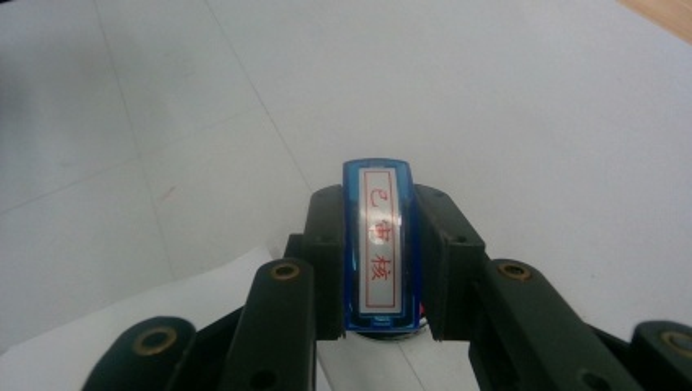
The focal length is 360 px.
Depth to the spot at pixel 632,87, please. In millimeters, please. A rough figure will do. 248 mm.
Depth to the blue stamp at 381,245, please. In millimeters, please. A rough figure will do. 85 mm.
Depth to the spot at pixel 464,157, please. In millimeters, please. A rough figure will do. 227 mm.
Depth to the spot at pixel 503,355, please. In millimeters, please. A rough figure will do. 62 mm.
